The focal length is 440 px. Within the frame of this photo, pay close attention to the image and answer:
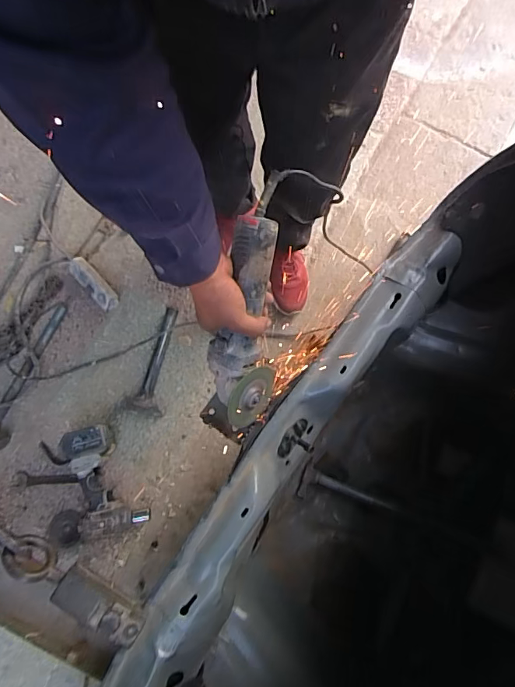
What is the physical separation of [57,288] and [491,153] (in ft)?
4.402

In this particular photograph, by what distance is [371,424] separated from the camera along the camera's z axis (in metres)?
1.066

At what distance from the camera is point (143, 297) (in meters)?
1.232

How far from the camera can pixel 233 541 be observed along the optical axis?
611mm

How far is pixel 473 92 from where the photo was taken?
1394mm

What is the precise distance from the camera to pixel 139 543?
3.570ft

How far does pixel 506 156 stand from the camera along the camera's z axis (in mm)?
647

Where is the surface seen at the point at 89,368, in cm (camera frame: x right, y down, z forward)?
(-45.6, 6.7, 119.5)

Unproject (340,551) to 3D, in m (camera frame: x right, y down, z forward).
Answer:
(0.195, 0.488, 1.035)

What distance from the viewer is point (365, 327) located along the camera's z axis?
2.245 ft

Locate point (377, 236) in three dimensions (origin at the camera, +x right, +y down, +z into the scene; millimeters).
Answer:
(348, -310, 1273)

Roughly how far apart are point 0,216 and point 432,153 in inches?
51.69

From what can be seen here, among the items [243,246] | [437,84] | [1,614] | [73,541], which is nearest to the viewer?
[243,246]

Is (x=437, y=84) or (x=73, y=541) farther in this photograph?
(x=437, y=84)

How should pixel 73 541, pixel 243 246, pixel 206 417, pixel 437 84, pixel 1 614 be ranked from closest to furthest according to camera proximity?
pixel 243 246, pixel 206 417, pixel 1 614, pixel 73 541, pixel 437 84

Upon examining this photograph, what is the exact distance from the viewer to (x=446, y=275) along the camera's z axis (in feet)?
2.419

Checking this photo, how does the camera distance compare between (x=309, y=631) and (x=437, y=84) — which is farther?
(x=437, y=84)

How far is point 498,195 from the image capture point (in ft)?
2.171

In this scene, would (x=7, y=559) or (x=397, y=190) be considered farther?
(x=397, y=190)

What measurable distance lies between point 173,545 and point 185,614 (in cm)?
52.6

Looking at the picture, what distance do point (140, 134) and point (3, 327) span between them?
1.048 m

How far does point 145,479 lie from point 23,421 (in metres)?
0.359

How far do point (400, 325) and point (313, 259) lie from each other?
2.007 feet
